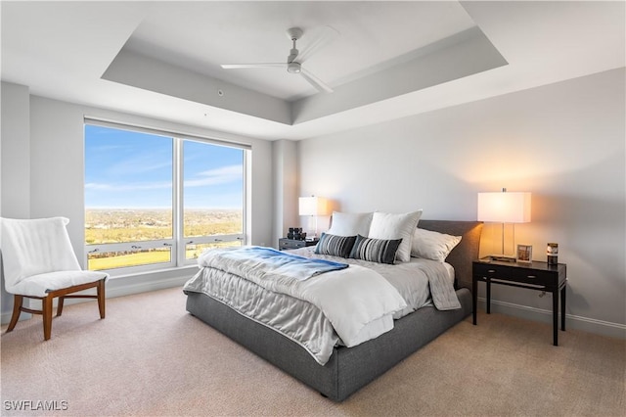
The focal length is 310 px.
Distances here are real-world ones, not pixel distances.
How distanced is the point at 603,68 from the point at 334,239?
2922 millimetres

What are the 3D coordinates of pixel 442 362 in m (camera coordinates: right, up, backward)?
(0.97, -1.15, -2.35)

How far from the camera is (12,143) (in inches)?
125

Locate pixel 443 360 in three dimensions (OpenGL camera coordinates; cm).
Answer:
(99, -115, -238)

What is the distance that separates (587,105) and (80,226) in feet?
18.3

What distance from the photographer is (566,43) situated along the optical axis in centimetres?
232

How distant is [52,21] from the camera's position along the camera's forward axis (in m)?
2.12

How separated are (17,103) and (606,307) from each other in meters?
5.99

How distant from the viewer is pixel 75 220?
12.5 ft

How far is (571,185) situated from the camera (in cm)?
299

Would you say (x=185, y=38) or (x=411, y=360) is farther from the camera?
(x=185, y=38)

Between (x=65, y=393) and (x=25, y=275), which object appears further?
(x=25, y=275)

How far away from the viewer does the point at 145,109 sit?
396 cm

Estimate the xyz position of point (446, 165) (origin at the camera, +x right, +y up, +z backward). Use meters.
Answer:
(1.63, 0.52, -3.84)

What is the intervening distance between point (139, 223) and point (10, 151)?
1.60 m

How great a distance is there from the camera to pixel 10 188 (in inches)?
125

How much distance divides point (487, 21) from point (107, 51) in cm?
286

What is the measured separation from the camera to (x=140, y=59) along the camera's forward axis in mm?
3234

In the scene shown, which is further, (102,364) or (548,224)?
(548,224)

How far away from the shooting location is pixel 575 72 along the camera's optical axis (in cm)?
285

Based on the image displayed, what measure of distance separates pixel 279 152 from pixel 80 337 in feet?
12.8

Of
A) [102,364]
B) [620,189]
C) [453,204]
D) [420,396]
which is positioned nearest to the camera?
[420,396]

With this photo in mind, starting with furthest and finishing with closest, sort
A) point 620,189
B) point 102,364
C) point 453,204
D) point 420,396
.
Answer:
point 453,204
point 620,189
point 102,364
point 420,396
